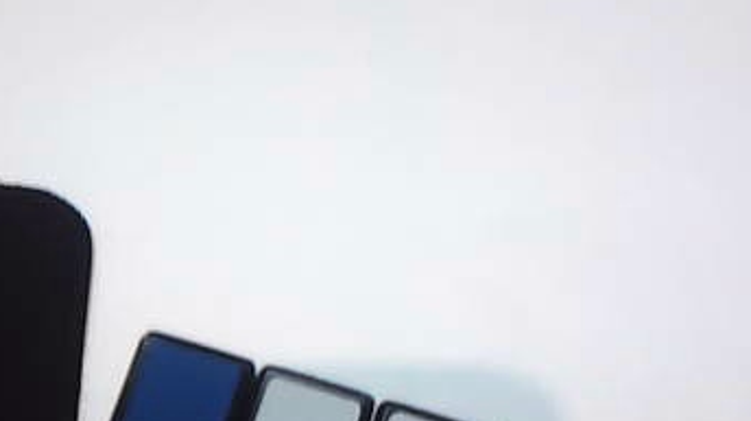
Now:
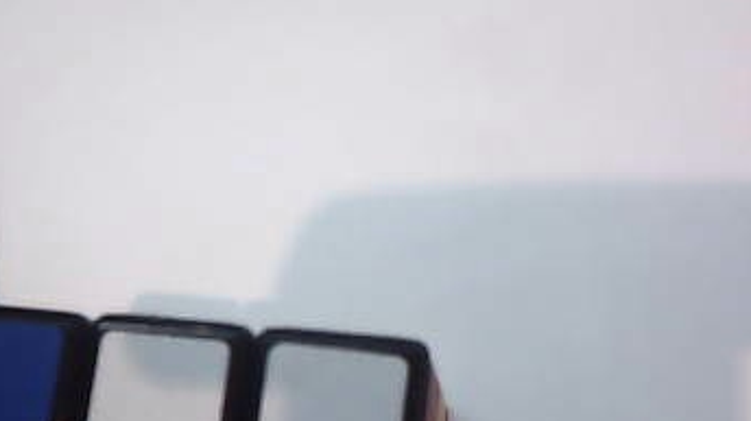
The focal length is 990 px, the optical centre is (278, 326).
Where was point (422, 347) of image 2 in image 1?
out of view
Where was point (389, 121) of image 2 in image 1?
[436, 269]
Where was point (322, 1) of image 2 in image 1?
[399, 167]
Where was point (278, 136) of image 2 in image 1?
[348, 260]
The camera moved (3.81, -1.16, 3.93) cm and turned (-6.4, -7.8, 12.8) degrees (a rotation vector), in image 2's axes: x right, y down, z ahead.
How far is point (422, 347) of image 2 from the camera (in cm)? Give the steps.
In image 1: out of view, so can't triangulate
Estimated depth ≈ 10.4 cm
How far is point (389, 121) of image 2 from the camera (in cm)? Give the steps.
In image 1: (436, 269)
Lens distortion: small
Corrected for the turn = (436, 269) rotated by (6.4, 7.8, -12.8) degrees = (550, 103)
Parallax in x = 550 − 389 = 161 px
Pixels from centre = 550 − 278 = 272 px
Depth = (focal length × move right − pixels from centre × move ahead) ÷ parallax = (990 × 3.81 − 272 × 3.93) ÷ 161 = (3771.9 − 1068.96) ÷ 161 = 2702.94 ÷ 161 = 16.8 cm
